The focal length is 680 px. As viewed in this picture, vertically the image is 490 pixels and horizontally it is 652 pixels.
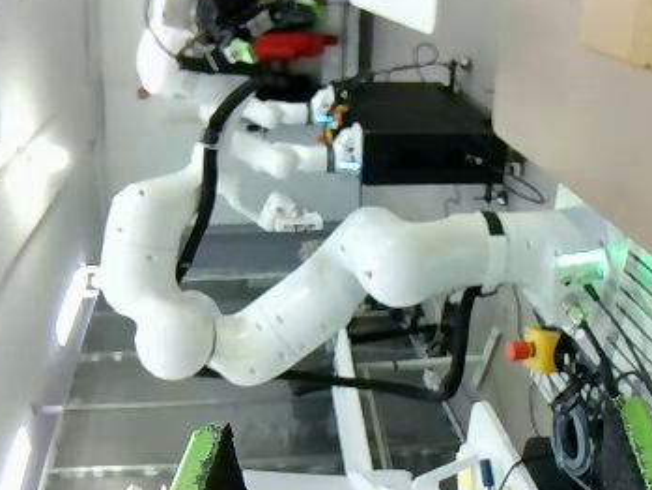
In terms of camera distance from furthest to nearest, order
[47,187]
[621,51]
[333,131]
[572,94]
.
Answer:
[47,187] → [333,131] → [572,94] → [621,51]

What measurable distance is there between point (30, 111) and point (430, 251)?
374.8 cm

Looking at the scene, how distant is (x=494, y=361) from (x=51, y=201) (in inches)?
115.23

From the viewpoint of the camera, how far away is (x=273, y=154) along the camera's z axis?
3.047 meters

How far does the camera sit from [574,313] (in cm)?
98.1

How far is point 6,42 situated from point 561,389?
3.749 meters

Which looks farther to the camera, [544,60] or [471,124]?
[471,124]

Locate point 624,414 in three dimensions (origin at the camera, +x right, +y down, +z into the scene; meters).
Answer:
(0.057, 0.033, 0.120)

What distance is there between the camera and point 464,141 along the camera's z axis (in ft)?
9.668

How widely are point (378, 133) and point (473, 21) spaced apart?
3.986ft

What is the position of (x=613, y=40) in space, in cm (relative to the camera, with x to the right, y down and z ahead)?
(24.0, -17.6, 52.4)

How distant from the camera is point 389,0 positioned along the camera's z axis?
203.2cm

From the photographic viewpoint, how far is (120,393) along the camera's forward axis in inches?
159.65

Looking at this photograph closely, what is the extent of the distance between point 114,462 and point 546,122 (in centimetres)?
331.4

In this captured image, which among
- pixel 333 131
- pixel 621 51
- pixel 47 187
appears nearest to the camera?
pixel 621 51

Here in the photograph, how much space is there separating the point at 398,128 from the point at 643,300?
83.94 inches

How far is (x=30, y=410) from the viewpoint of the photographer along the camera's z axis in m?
3.515

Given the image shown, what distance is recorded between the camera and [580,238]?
0.986 meters

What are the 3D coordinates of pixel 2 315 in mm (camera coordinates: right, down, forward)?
(-1752, 361, 3388)

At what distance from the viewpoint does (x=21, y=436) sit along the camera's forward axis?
334.3 centimetres

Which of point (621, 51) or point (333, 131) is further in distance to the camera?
point (333, 131)

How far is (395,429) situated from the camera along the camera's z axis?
11.933ft

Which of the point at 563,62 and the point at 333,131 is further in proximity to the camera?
the point at 333,131
